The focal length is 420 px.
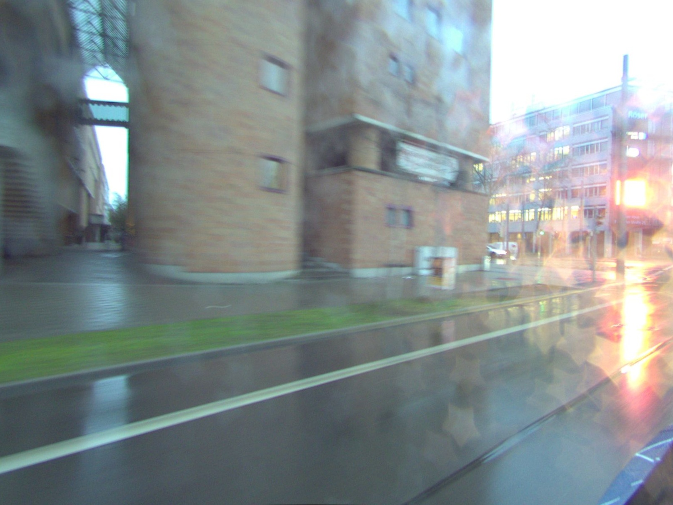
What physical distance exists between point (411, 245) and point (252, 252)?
896 centimetres

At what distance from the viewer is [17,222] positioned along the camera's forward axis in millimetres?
14709

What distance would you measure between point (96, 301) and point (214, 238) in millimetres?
4960

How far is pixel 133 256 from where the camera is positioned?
18088 mm

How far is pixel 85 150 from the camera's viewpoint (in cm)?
5631

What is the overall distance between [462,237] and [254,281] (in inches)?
544

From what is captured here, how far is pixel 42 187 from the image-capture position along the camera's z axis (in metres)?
14.7

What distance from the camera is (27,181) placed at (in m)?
12.9

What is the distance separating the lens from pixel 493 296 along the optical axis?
13311 millimetres

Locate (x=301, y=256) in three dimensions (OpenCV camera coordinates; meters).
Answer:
(-1.66, 0.20, 19.58)

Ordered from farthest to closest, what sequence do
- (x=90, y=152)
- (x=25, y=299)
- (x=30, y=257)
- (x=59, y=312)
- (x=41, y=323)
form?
1. (x=90, y=152)
2. (x=30, y=257)
3. (x=25, y=299)
4. (x=59, y=312)
5. (x=41, y=323)

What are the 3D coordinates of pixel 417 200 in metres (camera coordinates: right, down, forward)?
(3.86, -2.40, 20.36)

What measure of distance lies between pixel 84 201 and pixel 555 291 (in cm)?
6447

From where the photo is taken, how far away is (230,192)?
1349 cm

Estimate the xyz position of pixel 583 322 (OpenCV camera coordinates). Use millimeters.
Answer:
(5229, 1422, 9191)

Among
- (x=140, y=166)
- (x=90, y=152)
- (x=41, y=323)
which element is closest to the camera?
(x=41, y=323)

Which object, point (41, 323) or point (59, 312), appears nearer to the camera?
point (41, 323)

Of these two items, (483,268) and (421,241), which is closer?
(421,241)

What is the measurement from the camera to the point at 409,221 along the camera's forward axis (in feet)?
66.5

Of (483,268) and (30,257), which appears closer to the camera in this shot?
(30,257)

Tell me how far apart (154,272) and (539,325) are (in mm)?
11504

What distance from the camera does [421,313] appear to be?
9493 mm

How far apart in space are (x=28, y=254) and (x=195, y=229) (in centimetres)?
882
